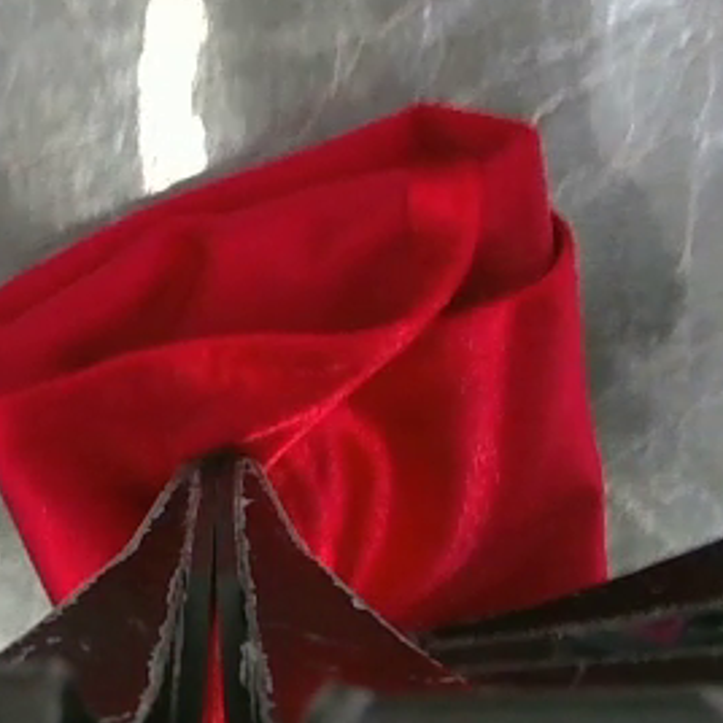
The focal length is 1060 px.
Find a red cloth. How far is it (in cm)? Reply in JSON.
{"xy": [349, 311], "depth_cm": 14.5}
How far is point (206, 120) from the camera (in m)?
0.136
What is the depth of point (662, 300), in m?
0.172
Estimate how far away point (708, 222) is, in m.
0.169
